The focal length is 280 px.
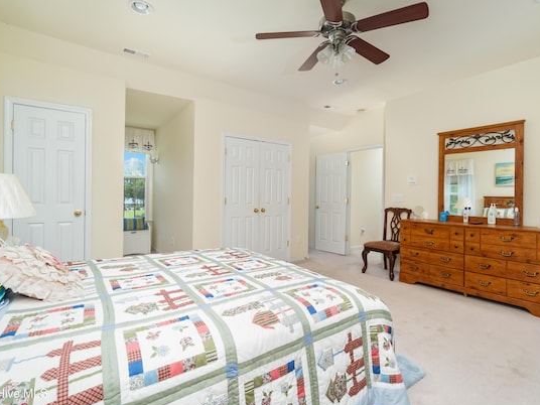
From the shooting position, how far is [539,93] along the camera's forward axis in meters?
2.99

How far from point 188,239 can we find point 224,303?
299 centimetres

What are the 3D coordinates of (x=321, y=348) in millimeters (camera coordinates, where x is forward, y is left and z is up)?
(1205, -225, -625)

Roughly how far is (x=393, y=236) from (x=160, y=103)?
162 inches

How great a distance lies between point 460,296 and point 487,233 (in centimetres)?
81

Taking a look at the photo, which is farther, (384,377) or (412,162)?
(412,162)

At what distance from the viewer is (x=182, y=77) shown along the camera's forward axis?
3741 millimetres

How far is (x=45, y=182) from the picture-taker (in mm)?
3066

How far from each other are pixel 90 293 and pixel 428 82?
435cm

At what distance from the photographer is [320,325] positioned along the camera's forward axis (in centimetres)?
121

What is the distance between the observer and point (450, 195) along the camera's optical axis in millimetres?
3716

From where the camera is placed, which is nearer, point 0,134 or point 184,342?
point 184,342

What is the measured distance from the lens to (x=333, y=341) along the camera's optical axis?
124 centimetres

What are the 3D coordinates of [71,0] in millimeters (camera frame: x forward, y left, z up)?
(2361, 1663, 1694)

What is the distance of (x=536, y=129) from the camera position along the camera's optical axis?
303 centimetres

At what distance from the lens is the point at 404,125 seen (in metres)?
4.26

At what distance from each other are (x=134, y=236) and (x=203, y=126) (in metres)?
2.70

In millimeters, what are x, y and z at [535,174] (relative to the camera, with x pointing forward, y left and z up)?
(3034, -2976, 312)

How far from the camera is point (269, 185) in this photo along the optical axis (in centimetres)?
456

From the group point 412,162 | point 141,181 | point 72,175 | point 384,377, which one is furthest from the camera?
point 141,181

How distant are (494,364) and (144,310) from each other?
2319mm

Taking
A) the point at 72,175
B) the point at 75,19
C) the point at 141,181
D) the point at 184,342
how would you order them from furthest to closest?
1. the point at 141,181
2. the point at 72,175
3. the point at 75,19
4. the point at 184,342

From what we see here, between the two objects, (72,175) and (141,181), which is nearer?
(72,175)
